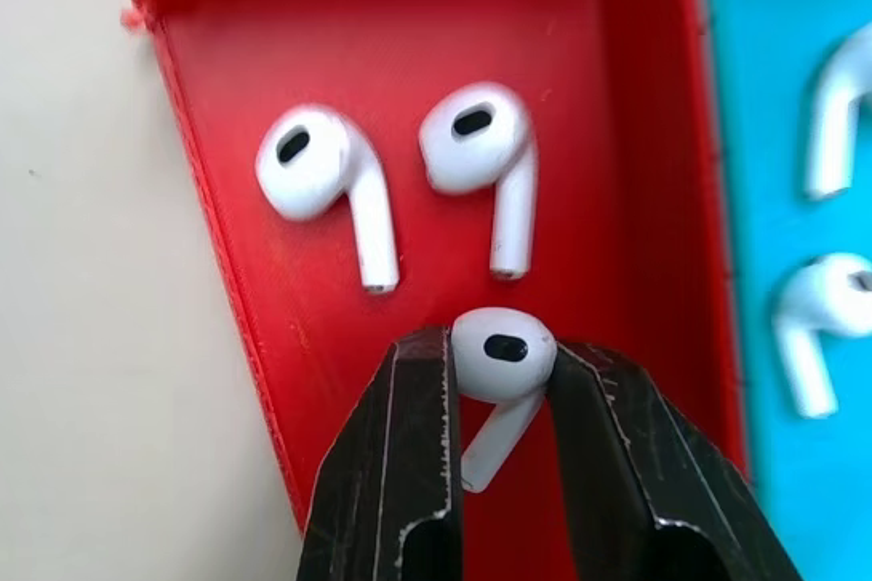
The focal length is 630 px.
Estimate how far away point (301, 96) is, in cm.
10.0
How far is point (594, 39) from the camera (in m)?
0.101
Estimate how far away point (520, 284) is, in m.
0.111
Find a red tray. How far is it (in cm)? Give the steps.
Location: (362, 24)
Opposite edges: (212, 225), (715, 164)
Size in the image = √((715 - 212)² + (225 - 164)²) = 507 px
True size ≈ 7.8 cm
Depth = focal length · true size / size in the image = 630 · 7.8 / 507 = 9.7 cm
